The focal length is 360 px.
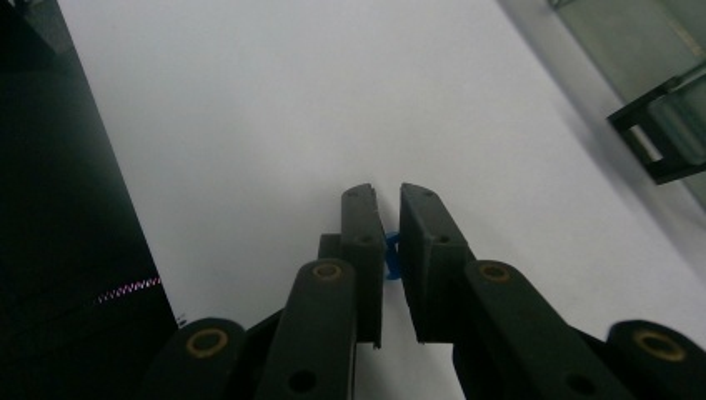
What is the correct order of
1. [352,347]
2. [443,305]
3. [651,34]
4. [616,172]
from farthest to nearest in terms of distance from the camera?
[616,172] → [651,34] → [443,305] → [352,347]

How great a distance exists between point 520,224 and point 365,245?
2.67 inches

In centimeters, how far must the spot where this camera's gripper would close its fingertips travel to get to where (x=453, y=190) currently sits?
2.9

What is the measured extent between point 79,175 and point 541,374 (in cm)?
19.9

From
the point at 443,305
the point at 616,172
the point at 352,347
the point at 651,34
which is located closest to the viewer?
the point at 352,347

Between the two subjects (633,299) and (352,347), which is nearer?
(352,347)

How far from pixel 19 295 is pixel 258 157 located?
0.131 meters

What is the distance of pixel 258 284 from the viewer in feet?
0.390

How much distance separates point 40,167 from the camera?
0.171 meters

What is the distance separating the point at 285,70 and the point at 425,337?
103mm

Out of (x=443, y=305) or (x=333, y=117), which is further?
(x=333, y=117)

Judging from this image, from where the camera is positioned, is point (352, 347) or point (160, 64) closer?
point (352, 347)

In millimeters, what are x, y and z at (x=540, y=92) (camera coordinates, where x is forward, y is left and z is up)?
(128, -67, 38)

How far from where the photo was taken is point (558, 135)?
4.91 inches

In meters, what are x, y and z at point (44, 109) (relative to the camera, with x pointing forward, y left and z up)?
(0.179, 0.154, 0.045)

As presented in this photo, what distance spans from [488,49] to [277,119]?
8.1cm

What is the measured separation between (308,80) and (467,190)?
69mm

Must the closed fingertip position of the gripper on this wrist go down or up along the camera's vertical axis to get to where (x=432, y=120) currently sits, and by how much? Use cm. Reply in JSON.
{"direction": "up", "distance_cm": 3.4}

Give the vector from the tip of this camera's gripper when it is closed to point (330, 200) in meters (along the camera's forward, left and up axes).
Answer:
(0.011, 0.016, 0.006)

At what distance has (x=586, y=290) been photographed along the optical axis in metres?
0.115

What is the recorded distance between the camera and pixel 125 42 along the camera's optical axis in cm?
13.8

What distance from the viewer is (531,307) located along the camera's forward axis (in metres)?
0.061

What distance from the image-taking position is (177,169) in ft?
0.418

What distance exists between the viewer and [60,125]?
0.177m

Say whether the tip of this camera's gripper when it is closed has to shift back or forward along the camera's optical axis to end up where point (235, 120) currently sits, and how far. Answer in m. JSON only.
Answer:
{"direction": "forward", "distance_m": 0.018}

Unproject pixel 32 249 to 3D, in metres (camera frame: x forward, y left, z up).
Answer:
(0.162, 0.144, -0.022)

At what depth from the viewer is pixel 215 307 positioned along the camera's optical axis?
11.8 centimetres
